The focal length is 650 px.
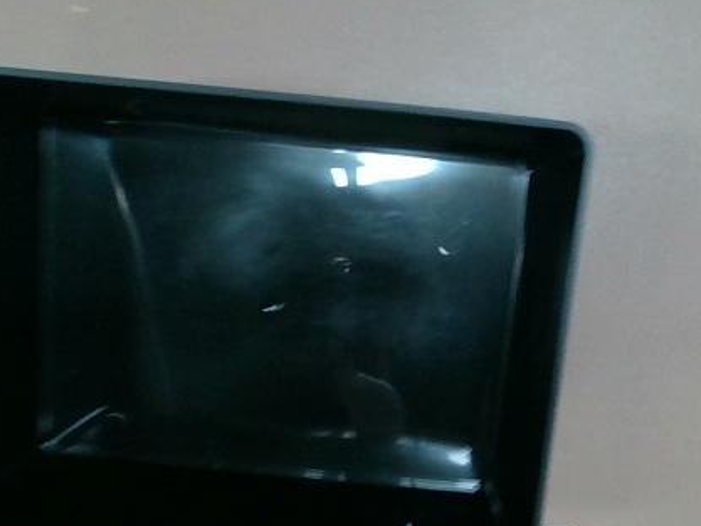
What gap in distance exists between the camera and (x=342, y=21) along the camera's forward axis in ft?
1.320

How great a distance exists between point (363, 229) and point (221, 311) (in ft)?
0.344

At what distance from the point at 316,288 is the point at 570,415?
0.606ft

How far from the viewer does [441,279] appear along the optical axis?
0.408m

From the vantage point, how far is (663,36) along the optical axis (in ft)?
1.267

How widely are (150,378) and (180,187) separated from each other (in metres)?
0.124

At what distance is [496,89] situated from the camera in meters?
0.398

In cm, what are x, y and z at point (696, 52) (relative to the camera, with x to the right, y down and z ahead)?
(20.9, -12.7, 38.5)

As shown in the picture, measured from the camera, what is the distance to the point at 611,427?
0.409 meters

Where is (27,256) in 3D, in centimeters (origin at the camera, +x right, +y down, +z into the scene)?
(-19.8, -0.3, 41.5)

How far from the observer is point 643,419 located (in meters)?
0.407

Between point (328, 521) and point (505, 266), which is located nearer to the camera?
point (328, 521)

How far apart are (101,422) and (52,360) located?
5.1 cm

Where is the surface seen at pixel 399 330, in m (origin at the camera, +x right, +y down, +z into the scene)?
(0.031, 0.043, 0.412)

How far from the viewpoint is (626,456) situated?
0.410 metres

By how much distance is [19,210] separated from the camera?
40.7cm

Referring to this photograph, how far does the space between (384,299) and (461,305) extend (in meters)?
0.049

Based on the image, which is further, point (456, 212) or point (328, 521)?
point (456, 212)

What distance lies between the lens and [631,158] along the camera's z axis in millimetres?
394

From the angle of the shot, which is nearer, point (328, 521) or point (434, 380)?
point (328, 521)

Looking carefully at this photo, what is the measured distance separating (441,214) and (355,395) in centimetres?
12.8
